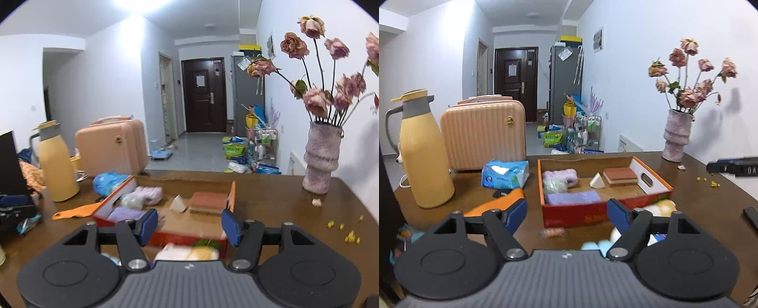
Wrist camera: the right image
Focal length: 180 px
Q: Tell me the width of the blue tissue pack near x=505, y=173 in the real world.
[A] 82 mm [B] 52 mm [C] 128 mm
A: [A]
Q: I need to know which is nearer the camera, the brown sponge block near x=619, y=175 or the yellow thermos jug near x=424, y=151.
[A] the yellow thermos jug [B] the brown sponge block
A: [A]
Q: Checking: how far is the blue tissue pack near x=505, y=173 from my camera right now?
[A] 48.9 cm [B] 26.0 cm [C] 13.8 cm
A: [A]
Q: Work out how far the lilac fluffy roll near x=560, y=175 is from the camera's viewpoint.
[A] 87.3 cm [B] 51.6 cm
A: [B]
